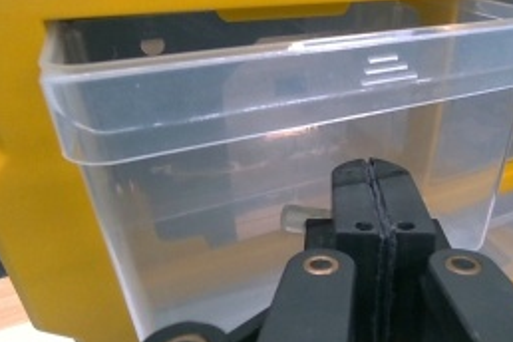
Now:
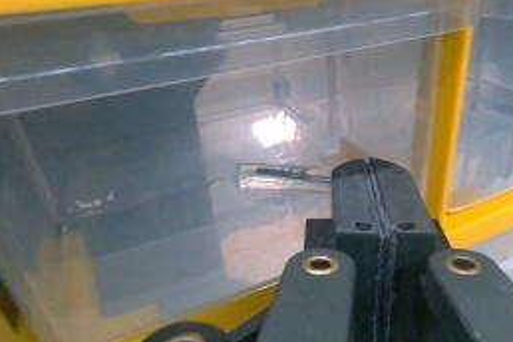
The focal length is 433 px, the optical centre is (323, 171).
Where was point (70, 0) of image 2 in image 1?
[197, 5]
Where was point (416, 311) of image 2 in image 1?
on the gripper
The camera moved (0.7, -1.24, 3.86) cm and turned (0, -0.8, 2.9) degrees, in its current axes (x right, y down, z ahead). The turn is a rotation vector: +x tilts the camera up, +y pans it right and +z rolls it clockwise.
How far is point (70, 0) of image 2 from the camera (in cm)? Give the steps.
In image 1: (197, 5)
Lens distortion: small
Corrected for the turn = (197, 5) rotated by (0, 0.8, -2.9) degrees = (195, 12)
Disparity in x = 195 - 70 = 125 px
Pixels from centre = 195 - 323 = -128 px
Depth = (focal length * move right - pixels from centre * move ahead) / disparity = (433 * 0.7 - (-128) * 3.86) / 125 = (303.1 - (-494.08)) / 125 = 797.18 / 125 = 6.4 cm
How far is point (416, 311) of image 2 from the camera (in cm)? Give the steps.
In image 1: it moves with the camera, so can't triangulate
Depth ≈ 8.5 cm
